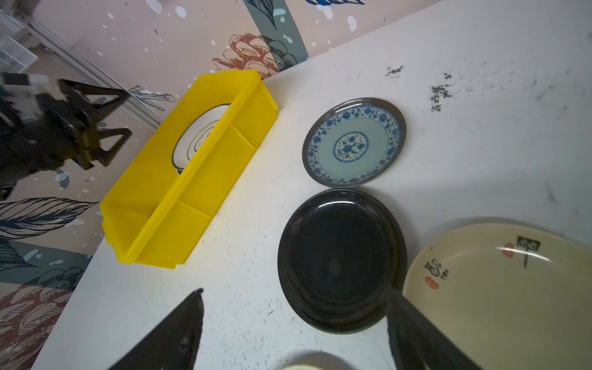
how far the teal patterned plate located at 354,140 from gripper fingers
26.6 cm, roughly.
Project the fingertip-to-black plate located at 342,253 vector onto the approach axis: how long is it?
About 12.6 cm, forward only.
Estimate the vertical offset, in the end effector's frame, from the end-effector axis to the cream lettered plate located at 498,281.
For the arm to point straight at the cream lettered plate located at 498,281, its up/down shift in the gripper's own frame is 6.3 cm down.
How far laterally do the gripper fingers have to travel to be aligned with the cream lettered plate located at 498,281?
17.5 cm to the right to line up with the cream lettered plate located at 498,281.
